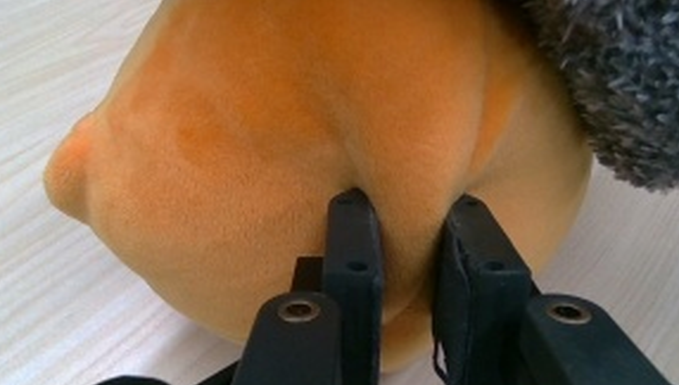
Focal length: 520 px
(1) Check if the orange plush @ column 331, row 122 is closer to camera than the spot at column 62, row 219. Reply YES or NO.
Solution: YES
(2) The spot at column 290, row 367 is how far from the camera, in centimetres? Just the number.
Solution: 6
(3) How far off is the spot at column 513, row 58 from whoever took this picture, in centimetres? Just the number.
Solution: 9
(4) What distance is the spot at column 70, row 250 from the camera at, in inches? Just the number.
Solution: 7
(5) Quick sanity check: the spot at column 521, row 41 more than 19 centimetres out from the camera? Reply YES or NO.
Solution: NO
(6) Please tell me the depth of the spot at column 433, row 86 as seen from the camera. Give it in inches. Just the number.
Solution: 4
